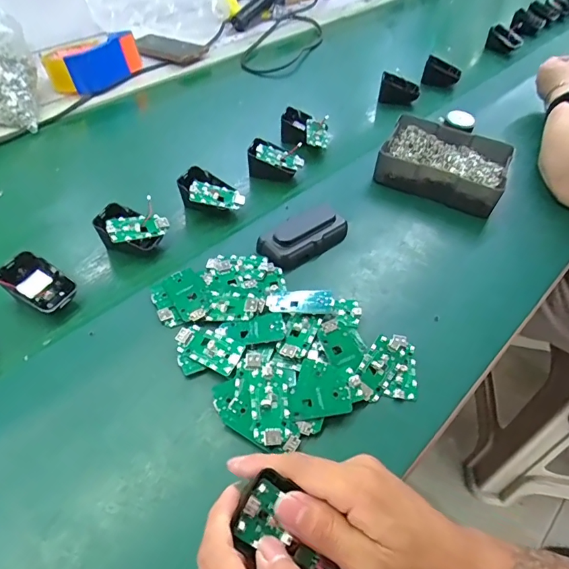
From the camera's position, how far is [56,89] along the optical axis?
74.4 cm

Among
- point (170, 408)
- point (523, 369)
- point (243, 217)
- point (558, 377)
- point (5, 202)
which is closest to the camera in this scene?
point (170, 408)

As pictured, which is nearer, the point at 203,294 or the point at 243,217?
the point at 203,294

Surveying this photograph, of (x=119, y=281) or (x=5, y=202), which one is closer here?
(x=119, y=281)

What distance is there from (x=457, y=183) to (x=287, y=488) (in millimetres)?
433

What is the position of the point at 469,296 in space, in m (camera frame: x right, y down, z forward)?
(0.238, 0.015, 0.560)

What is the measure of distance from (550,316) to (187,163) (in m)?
0.737

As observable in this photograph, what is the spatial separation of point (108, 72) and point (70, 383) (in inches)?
23.45

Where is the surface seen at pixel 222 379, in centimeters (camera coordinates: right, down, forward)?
(-5.4, 8.3, 37.9)

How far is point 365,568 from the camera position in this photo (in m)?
0.226

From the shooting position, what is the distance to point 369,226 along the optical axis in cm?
53.5

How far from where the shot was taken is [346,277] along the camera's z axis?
0.475 metres

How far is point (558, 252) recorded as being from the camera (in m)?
0.554

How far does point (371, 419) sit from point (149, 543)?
19.5 cm

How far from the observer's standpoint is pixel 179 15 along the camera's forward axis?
1001mm

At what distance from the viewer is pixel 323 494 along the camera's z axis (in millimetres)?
244

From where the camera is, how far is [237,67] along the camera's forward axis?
0.860 metres

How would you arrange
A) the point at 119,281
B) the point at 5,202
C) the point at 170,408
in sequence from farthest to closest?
the point at 5,202 → the point at 119,281 → the point at 170,408

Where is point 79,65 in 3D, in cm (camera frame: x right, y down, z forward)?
(-33.5, -35.9, 71.0)

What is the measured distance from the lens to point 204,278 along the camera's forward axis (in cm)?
45.4

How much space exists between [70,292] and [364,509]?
342 millimetres

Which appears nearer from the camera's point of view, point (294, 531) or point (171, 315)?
point (294, 531)

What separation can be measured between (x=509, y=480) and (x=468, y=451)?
15.3 cm
